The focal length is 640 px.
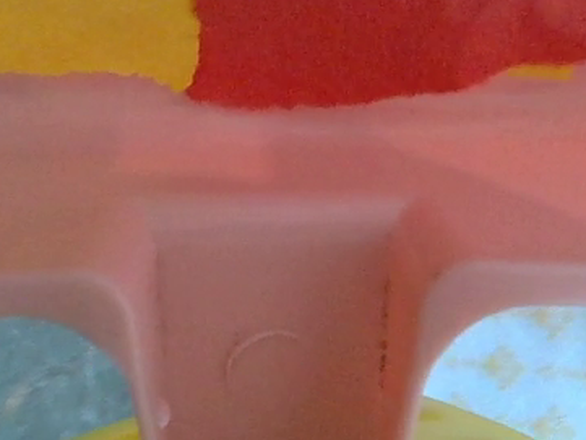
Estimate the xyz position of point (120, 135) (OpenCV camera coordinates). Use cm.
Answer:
(-1.9, -0.9, 6.9)

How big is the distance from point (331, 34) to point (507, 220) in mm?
26

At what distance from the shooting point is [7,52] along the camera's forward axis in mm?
68

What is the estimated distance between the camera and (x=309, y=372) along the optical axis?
0.217ft

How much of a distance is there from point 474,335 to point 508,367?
6.0cm

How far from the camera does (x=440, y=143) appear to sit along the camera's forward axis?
0.071 meters

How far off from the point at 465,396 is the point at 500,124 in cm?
88.4

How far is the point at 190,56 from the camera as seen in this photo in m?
0.068

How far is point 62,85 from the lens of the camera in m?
0.070

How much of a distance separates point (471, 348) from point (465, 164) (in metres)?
0.879

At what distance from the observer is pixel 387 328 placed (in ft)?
0.212

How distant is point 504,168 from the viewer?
0.223ft

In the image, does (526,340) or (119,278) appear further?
(526,340)

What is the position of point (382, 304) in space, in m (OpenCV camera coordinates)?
(0.009, 0.008, 0.064)

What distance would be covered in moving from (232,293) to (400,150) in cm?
2.4

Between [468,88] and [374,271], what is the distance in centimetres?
2.6

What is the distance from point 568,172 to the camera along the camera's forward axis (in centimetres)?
6.8

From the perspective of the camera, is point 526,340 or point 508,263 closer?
point 508,263

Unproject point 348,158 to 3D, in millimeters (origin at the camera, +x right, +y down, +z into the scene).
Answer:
(6, -7, 68)

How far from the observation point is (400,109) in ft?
0.237
